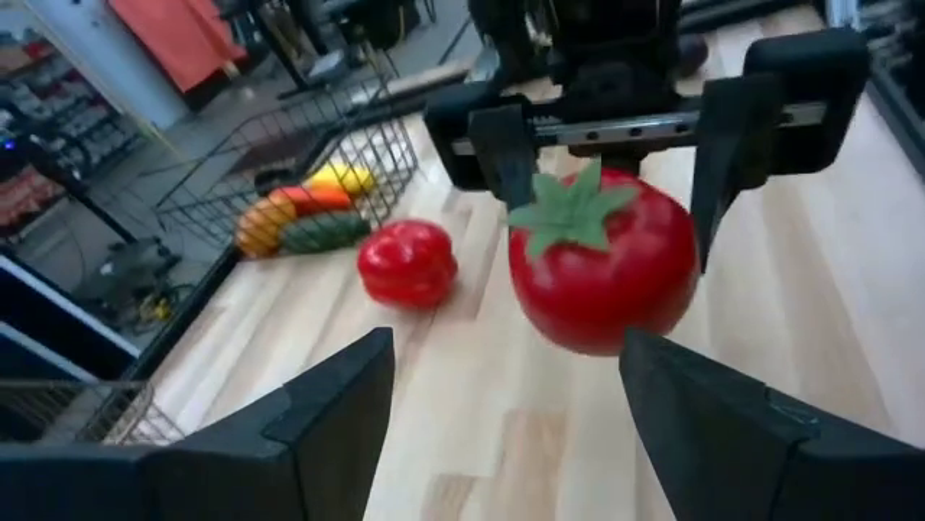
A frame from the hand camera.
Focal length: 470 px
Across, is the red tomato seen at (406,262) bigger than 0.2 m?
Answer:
no
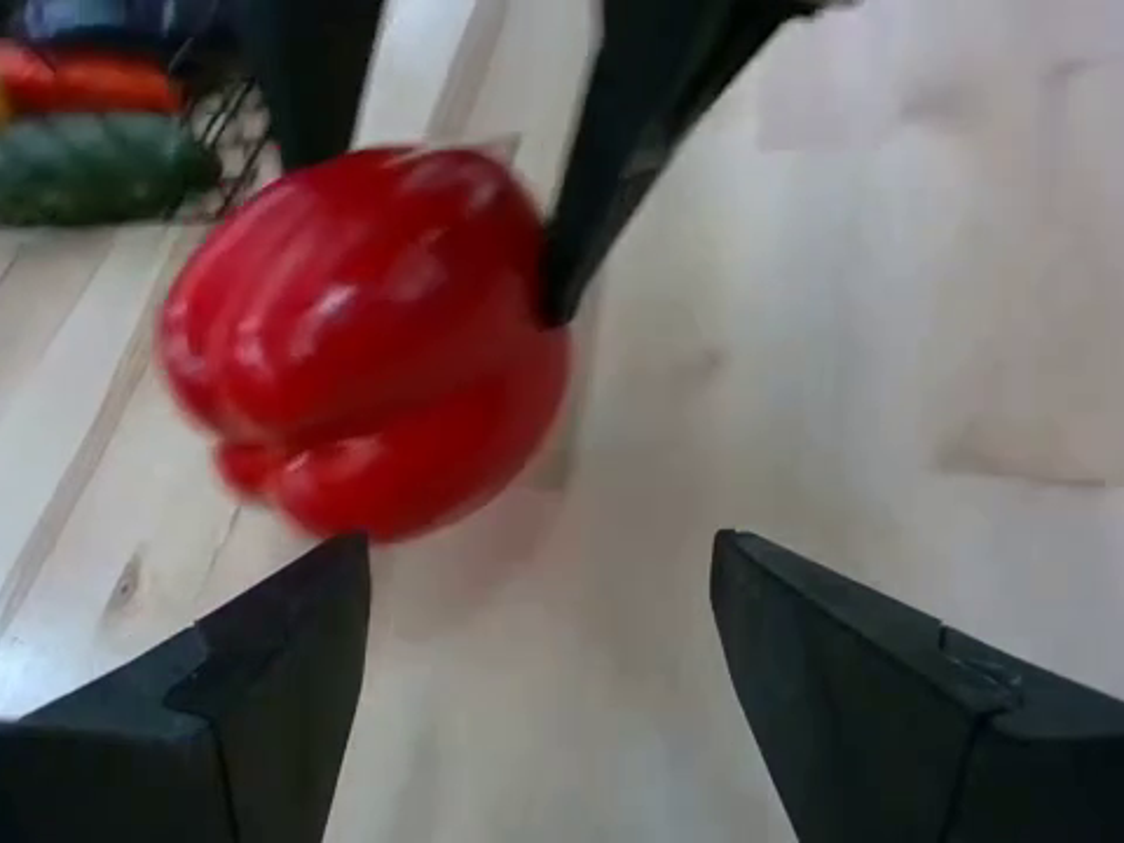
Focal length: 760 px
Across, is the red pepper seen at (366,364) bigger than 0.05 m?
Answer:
yes
